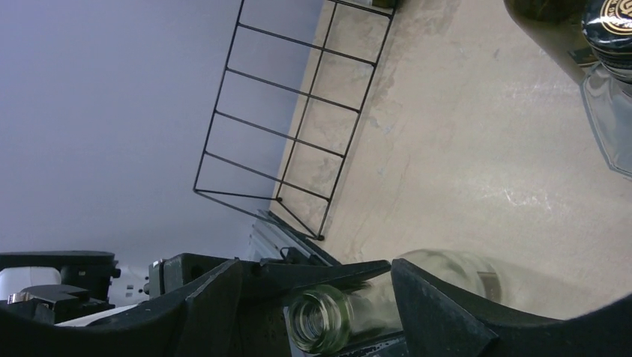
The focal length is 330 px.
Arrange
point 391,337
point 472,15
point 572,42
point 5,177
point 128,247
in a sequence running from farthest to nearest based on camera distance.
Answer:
point 128,247 → point 5,177 → point 472,15 → point 572,42 → point 391,337

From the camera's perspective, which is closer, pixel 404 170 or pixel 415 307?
pixel 415 307

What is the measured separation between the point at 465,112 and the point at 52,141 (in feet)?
2.337

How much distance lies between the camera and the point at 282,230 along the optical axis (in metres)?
0.750

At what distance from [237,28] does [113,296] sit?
0.576 m

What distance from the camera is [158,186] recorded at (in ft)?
2.369

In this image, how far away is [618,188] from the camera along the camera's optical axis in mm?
296

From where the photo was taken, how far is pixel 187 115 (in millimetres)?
716

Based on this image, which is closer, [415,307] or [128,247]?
[415,307]

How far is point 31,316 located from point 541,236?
449 millimetres

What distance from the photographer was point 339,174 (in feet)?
2.063

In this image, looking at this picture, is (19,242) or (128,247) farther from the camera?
(128,247)

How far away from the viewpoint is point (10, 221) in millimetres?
602

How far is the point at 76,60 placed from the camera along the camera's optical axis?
596 millimetres

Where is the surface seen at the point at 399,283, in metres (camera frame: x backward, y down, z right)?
(-0.132, 0.043, 0.034)

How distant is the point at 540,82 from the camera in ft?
1.191

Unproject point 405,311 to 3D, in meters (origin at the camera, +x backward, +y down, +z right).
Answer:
(-0.122, 0.051, 0.034)

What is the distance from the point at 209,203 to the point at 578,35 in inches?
29.28

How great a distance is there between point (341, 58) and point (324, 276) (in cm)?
59.5

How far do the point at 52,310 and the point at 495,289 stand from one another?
1.354ft

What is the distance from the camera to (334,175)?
64.1cm

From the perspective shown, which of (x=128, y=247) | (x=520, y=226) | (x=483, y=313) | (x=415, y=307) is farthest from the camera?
(x=128, y=247)

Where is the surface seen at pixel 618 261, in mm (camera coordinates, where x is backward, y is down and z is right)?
(-288, 76, 276)
